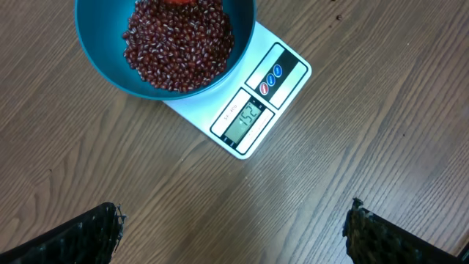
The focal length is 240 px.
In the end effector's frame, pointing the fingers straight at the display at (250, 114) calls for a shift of 1.8 centimeters to the right and 3.9 centimeters down.
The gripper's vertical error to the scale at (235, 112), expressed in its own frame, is 3.7 centimeters down.
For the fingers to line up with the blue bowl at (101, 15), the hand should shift 13.9 centimeters to the left.
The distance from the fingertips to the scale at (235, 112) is 21.2 centimeters.
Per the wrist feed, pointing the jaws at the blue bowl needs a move up.
